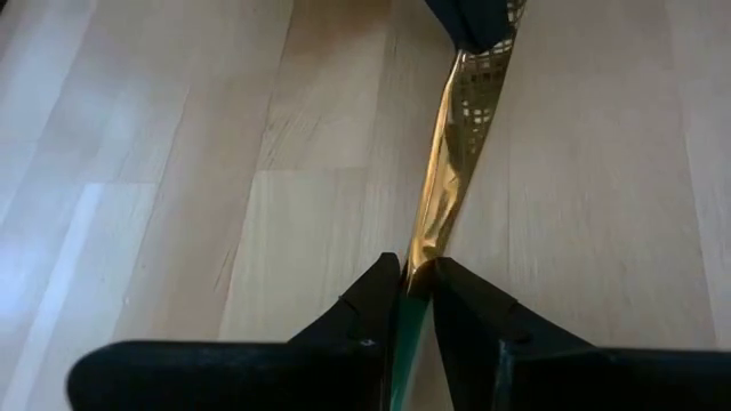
From this vantage point, how far off is the gold blade seen at (414, 274)? Tell me briefly.
Answer:
Close to 10.8 cm.
Does pixel (540, 85) sit beyond the 25 cm mark from the camera? Reply YES or NO.
Answer:
NO.
I'd like the distance from the camera to pixel (579, 85). Answer in a sentence.
Answer:
It's roughly 11.9 cm from the lens.
From the gold blade seen at (414, 274), how far is pixel (579, 85)? Tell me briefly.
Answer:
8.2 cm or so.
